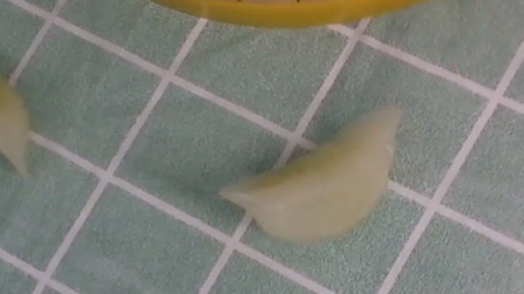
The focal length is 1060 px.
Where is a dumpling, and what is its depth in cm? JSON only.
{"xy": [310, 200], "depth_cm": 30.6}
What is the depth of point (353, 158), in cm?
31.0
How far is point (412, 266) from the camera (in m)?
0.322
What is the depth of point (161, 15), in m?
0.358
